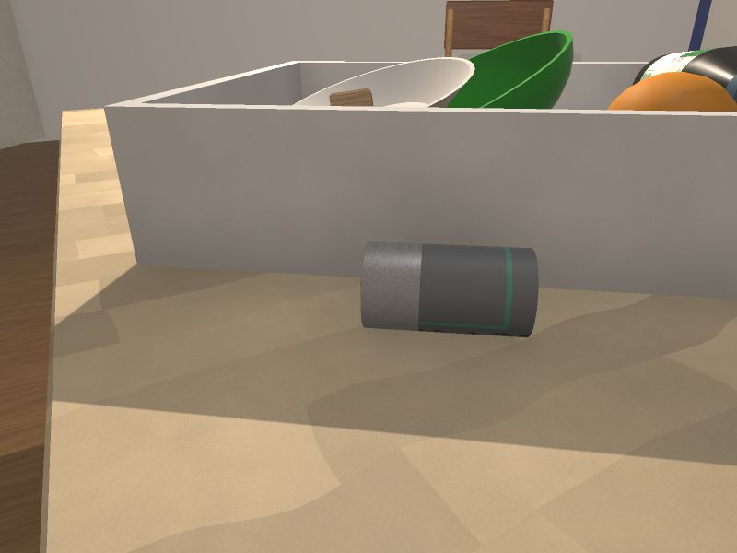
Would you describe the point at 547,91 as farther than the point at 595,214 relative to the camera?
Yes

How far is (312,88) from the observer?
1.616 feet

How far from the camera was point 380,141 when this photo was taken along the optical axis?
217 millimetres

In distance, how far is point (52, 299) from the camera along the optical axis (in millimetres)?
231

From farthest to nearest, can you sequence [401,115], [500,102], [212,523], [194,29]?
[194,29] → [500,102] → [401,115] → [212,523]

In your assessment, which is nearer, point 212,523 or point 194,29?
point 212,523

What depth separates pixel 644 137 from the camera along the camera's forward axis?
202 millimetres

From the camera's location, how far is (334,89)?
15.82 inches

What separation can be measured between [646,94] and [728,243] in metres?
0.122

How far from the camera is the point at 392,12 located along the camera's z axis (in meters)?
3.342

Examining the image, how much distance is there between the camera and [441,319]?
0.610 ft

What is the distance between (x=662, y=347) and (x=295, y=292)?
14.6 cm

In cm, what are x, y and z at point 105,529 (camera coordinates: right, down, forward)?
(-6.2, 5.9, 12.4)

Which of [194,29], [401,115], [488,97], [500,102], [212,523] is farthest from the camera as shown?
[194,29]

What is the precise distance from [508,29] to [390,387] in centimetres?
230.0

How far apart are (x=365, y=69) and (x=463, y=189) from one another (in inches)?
11.91

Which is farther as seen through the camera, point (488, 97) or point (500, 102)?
point (488, 97)

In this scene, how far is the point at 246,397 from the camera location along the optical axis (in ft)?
0.548

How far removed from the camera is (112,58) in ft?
12.199

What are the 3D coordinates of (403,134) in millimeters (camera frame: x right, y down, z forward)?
(14, -58, 214)

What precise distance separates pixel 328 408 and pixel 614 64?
425 mm

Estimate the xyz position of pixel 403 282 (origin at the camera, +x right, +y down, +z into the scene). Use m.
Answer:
(0.012, 0.002, 0.184)

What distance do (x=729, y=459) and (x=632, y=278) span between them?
99mm
